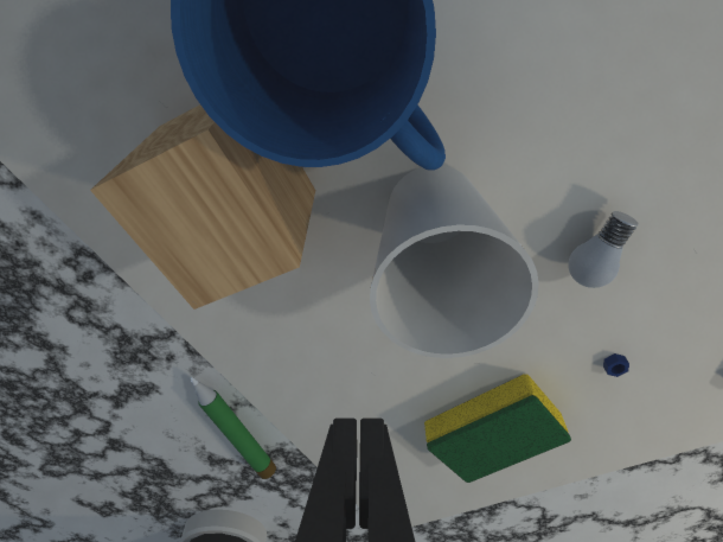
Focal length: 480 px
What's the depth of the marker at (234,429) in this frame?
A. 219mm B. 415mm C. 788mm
B.

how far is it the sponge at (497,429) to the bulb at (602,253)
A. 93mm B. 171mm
B.

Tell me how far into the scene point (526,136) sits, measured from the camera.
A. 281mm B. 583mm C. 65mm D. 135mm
A.

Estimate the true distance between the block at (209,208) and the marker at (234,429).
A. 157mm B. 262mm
B.

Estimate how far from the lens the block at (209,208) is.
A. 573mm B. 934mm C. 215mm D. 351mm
C.

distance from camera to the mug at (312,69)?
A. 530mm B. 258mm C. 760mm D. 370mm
B.

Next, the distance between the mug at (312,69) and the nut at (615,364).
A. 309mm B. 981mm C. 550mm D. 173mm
A.

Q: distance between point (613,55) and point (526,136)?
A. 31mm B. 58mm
B.

